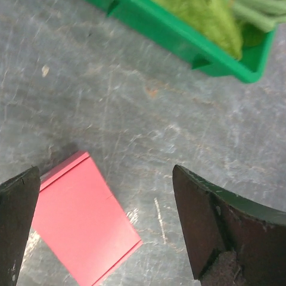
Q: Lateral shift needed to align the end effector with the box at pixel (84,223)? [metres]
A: 0.022 left
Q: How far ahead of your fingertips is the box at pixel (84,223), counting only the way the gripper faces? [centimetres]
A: 0.9
